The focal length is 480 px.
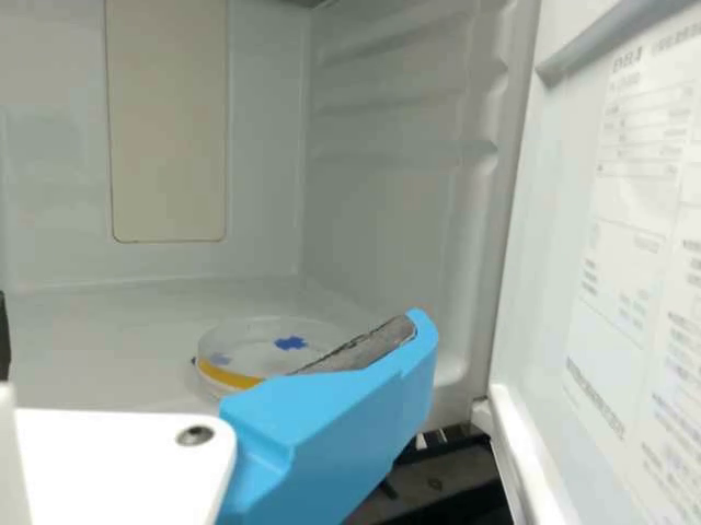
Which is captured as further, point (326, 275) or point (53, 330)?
point (326, 275)

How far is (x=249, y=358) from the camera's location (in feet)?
1.05

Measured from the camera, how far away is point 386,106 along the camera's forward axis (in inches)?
15.08

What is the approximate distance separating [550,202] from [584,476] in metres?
0.11

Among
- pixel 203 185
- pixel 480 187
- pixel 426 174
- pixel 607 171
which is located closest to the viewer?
pixel 607 171

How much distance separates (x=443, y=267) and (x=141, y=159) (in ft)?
0.98

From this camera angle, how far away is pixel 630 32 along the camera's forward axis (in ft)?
0.51

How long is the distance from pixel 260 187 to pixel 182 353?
226mm

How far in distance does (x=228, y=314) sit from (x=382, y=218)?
155 millimetres

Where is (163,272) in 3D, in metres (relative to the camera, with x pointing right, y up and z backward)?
(-0.190, -0.011, -0.478)

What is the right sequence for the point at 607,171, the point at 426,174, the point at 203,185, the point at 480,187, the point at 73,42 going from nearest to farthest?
the point at 607,171
the point at 480,187
the point at 426,174
the point at 73,42
the point at 203,185

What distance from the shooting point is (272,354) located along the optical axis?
331mm

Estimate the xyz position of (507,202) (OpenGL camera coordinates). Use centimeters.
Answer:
(9.2, 3.6, -28.7)

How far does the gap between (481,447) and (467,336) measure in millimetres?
78

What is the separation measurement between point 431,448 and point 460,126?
0.686 feet

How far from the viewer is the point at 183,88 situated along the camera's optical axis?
44.8cm

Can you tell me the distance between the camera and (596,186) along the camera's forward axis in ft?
0.55

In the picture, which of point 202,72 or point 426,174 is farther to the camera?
point 202,72

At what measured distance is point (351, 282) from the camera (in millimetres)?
445

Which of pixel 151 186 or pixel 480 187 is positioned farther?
pixel 151 186

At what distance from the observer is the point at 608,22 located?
0.17 m

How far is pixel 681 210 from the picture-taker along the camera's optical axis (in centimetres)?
11.5

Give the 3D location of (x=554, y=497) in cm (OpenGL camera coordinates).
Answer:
(7.4, -8.7, -17.9)
